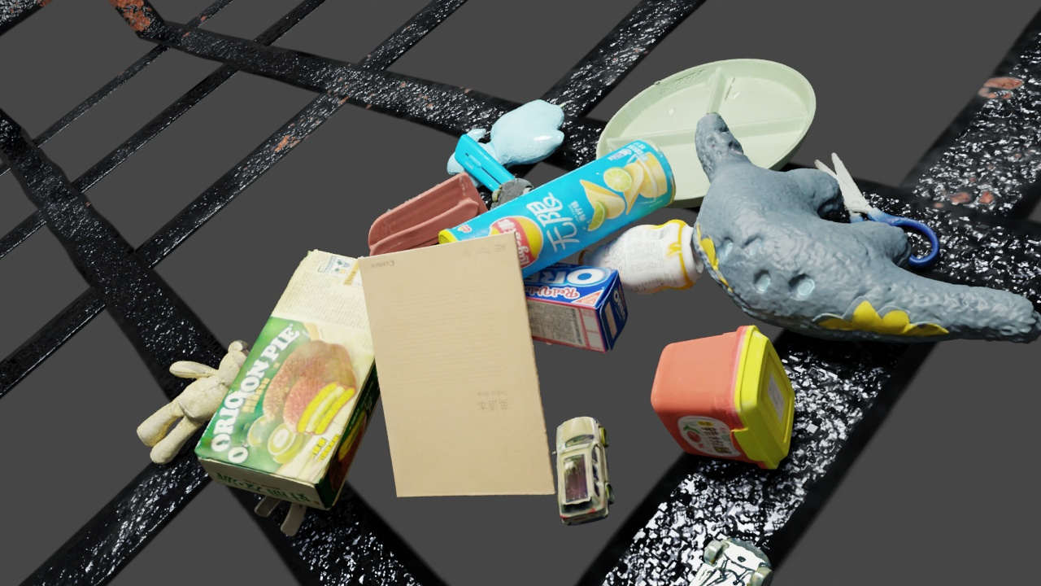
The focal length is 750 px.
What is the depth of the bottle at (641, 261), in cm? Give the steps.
Edges: (580, 261), (692, 243)
Real span parallel to the image plane ≈ 10.3 cm
Span in the image = √((692 − 580)² + (261 − 243)²) = 113 px
Depth = focal length × real span / span in the image = 750 × 10.3 / 113 = 68.4 cm
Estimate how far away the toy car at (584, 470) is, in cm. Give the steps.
Edges: (576, 417), (588, 522)
Real span parallel to the image plane ≈ 8.2 cm
Span in the image = √((588 − 576)² + (522 − 417)²) = 106 px
Depth = focal length × real span / span in the image = 750 × 8.2 / 106 = 58.0 cm
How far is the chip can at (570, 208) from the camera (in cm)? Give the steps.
Edges: (439, 242), (650, 144)
Real span parallel to the image plane ≈ 20.9 cm
Span in the image = √((650 − 439)² + (242 − 144)²) = 233 px
Depth = focal length × real span / span in the image = 750 × 20.9 / 233 = 67.3 cm
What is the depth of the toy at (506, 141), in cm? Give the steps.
Edges: (447, 173), (564, 116)
Real span parallel to the image plane ≈ 16.0 cm
Span in the image = √((564 − 447)² + (173 − 116)²) = 130 px
Depth = focal length × real span / span in the image = 750 × 16.0 / 130 = 92.3 cm
